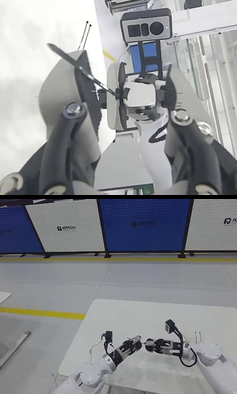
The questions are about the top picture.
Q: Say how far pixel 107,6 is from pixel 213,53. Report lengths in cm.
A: 349.6 cm
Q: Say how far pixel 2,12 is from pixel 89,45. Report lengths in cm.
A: 32.5 cm
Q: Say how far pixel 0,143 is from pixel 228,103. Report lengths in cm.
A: 596.1 cm
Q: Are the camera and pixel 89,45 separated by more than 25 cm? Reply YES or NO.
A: YES
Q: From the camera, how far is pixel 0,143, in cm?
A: 23.4 cm
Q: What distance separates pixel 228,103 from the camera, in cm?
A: 530.4 cm
